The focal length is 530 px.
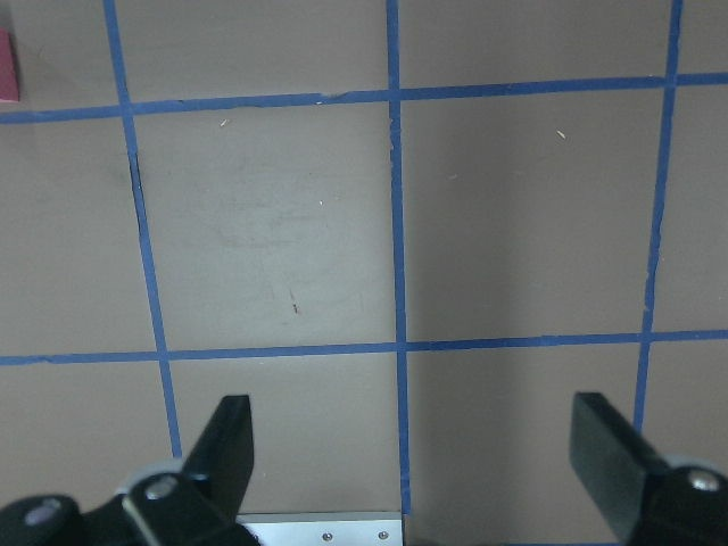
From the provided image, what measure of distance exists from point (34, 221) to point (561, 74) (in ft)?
1.641

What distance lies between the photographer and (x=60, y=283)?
518mm

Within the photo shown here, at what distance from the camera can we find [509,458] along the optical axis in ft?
1.840

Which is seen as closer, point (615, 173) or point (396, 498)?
point (615, 173)

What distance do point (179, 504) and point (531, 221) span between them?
449 millimetres

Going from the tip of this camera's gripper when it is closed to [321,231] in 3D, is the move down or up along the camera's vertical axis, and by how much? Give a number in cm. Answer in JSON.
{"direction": "up", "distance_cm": 7.6}

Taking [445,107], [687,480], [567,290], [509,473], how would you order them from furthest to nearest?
1. [509,473]
2. [567,290]
3. [445,107]
4. [687,480]

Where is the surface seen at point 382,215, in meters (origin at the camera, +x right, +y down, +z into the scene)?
(0.009, -0.052, 0.495)

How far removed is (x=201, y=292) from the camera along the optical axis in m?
0.518

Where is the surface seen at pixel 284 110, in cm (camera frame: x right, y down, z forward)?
(-7.8, -14.2, 47.2)

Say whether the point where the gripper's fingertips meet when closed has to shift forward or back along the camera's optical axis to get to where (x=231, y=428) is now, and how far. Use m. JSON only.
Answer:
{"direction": "back", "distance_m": 0.034}

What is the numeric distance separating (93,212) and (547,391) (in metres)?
0.476

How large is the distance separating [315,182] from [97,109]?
0.204 meters

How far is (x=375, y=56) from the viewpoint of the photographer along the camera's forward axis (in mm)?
459

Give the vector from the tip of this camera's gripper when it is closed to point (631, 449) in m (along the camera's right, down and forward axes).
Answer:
(0.042, -0.001, -0.049)

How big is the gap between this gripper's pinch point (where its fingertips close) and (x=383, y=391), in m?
0.393

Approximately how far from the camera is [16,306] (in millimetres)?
525

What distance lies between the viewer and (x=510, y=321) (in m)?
0.521

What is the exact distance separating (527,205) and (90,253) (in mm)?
416

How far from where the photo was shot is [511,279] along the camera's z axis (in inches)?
20.06

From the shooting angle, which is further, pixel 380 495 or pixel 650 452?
pixel 380 495

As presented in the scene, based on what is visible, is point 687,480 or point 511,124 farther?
point 511,124

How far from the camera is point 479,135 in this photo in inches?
18.69

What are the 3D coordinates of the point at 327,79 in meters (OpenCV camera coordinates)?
(-0.040, -0.168, 0.464)

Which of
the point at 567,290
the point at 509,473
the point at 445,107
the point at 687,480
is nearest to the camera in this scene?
the point at 687,480

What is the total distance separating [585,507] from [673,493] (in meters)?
0.558

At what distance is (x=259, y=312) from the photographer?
0.522m
